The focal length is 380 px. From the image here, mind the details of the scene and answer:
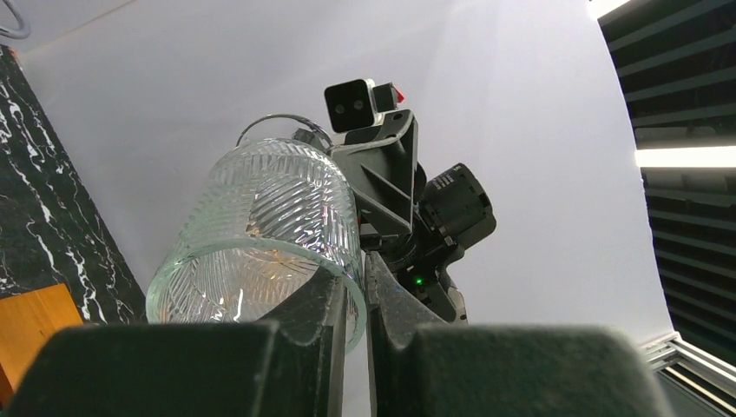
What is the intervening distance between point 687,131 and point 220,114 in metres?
2.22

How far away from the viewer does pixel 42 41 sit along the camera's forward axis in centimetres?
66.1

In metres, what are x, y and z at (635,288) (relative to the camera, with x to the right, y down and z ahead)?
(0.542, 0.151, 0.733)

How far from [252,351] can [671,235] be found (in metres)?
2.99

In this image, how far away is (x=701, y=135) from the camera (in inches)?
70.45

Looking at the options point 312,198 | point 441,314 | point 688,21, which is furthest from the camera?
point 688,21

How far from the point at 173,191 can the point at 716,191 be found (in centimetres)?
247.0

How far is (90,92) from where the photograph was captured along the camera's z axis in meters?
0.68

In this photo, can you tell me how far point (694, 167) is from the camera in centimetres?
183.4

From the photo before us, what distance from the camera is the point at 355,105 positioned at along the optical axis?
0.32m

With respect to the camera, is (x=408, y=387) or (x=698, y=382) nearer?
(x=408, y=387)

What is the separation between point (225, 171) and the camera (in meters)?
0.14

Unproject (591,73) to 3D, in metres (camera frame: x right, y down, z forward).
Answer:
(0.406, -0.244, 0.654)

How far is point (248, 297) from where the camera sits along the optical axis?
15.1cm

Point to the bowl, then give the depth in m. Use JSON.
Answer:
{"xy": [260, 230], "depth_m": 0.110}

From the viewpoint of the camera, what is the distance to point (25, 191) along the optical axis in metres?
0.54

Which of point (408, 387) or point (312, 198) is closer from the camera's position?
point (408, 387)

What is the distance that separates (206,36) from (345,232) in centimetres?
70.3
